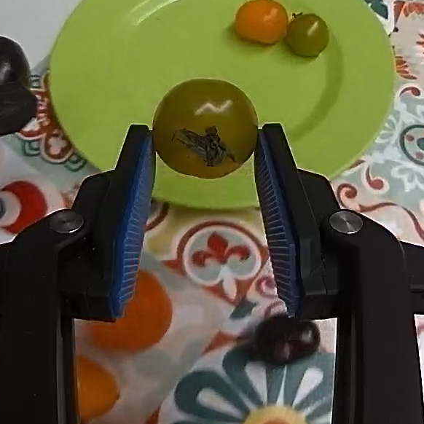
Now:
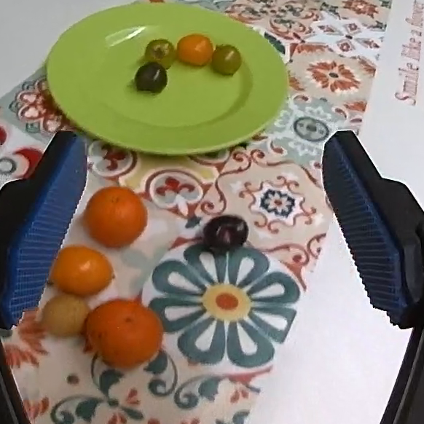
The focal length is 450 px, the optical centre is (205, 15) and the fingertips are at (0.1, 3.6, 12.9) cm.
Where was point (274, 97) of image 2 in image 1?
[376, 93]
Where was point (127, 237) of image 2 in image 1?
[144, 338]
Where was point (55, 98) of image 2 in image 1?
[56, 106]
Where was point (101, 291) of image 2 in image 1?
[104, 413]
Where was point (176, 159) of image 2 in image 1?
[225, 209]
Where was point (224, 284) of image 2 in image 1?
[276, 406]
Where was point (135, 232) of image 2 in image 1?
[156, 329]
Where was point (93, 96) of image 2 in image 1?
[114, 100]
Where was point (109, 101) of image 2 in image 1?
[137, 108]
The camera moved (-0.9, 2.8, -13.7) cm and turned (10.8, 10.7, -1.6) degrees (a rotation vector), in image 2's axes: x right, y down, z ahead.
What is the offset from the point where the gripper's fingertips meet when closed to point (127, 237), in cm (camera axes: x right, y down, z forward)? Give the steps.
In image 1: (144, 338)
Lens distortion: too large to triangulate
Depth by eye: about 25.1 cm
Right of the camera: about -4.8 cm
Down from the camera: about 13.7 cm
From the fingertips = (right, down, depth) - fingertips = (-4.8, 13.7, 25.1) - (0.1, 3.6, 12.9) = (-4.9, 10.1, 12.2) cm
Is that point where the fingertips would close? no
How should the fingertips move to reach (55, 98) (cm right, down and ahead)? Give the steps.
In image 1: (56, 106)
Lens distortion: noticeable, but triangulation still works here
Without the rotation = (56, 106) rotated by (-10.8, -10.7, 1.6) degrees = (-62, 206)
Disparity in x = -62 - 55 = -117 px
Pixels from centre = -62 - 205 = -267 px
Depth = (focal length * move right - pixels from centre * move ahead) / disparity = (450 * (-0.9) - (-267) * (-13.7)) / (-117) = (-405 - 3657.9) / (-117) = -4062.9 / (-117) = 34.7 cm
Right of the camera: about -12.2 cm
Down from the camera: about 6.7 cm
From the fingertips = (right, down, depth) - fingertips = (-12.2, 6.7, 34.7) - (0.1, 3.6, 12.9) = (-12.3, 3.1, 21.8) cm
Is that point where the fingertips would close? no
